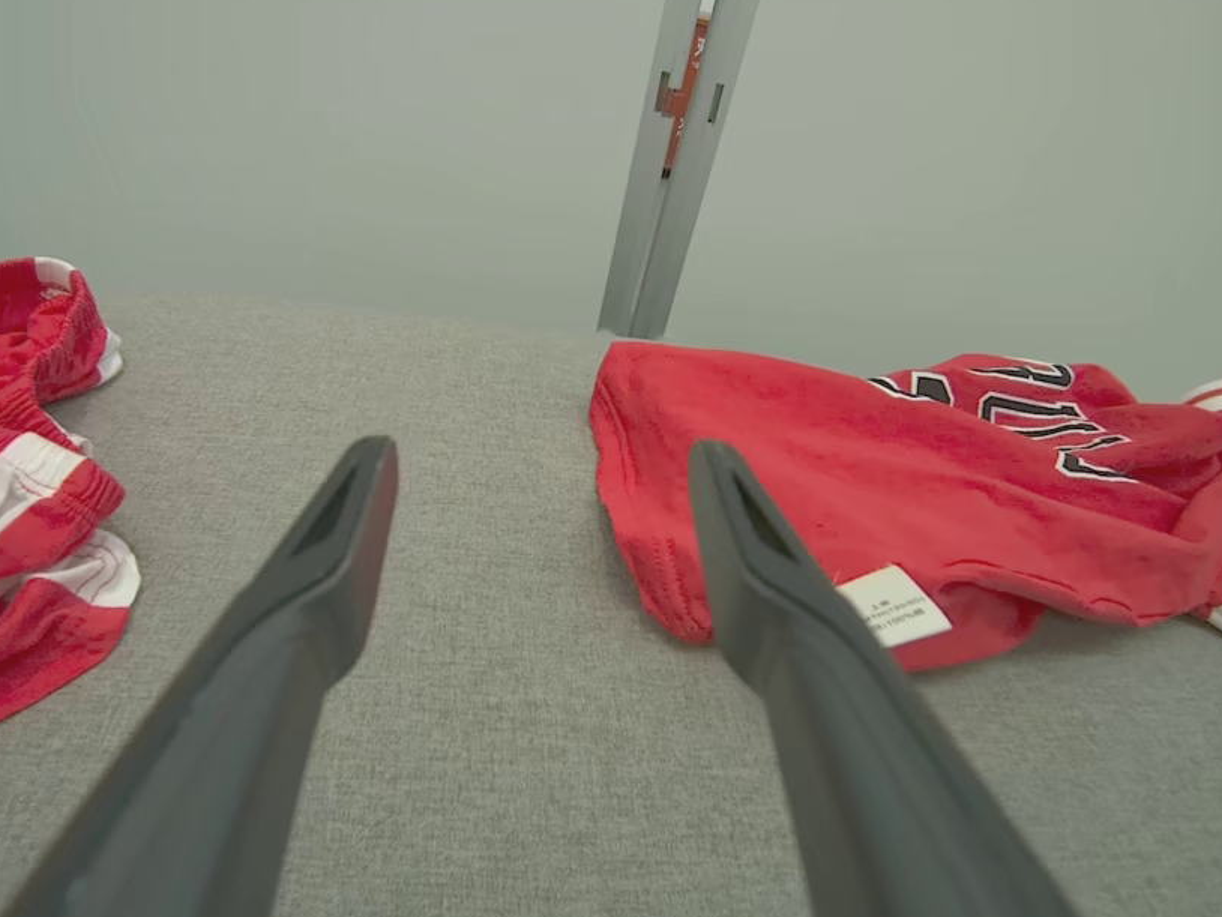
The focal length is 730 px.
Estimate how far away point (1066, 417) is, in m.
0.36
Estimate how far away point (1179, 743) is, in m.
0.24
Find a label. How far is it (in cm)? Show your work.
Location: (889, 599)
Edge pixels: (867, 574), (921, 639)
Span in pixels = sqrt((921 - 867)^2 + (639 - 574)^2) = 85 px
Physical span: about 2.5 cm
Distance = focal length * physical span / span in pixels = 730 * 2.5 / 85 = 21.5 cm
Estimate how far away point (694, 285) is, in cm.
77.7
